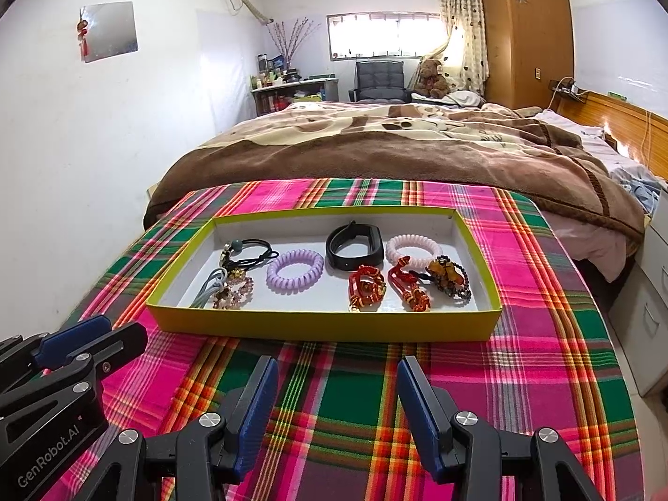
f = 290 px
the purple coil distance from lens: 278 mm
true width of the purple coil: 53 mm
Euclidean distance the purple coil at [302, 256] to the yellow-rimmed shallow box at [315, 313]: 107 mm
the black wristband at [341, 235]-the yellow-rimmed shallow box closer to camera: the yellow-rimmed shallow box
